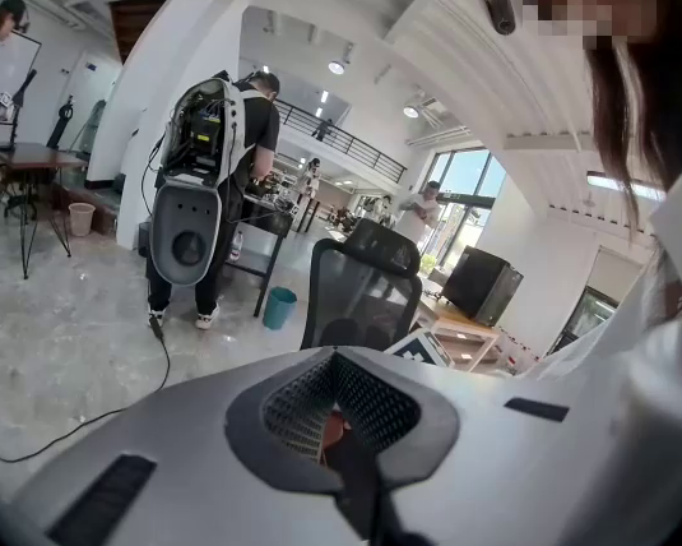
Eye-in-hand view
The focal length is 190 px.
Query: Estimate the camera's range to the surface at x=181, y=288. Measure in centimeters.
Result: 130.0 cm.
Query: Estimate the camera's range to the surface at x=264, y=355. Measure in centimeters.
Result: 124.5 cm.
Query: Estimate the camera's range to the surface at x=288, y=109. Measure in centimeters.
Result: 524.4 cm.
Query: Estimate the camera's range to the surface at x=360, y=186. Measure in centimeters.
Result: 739.5 cm.
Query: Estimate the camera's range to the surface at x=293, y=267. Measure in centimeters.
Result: 276.2 cm.
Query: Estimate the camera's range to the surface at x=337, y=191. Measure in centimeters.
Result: 724.6 cm.
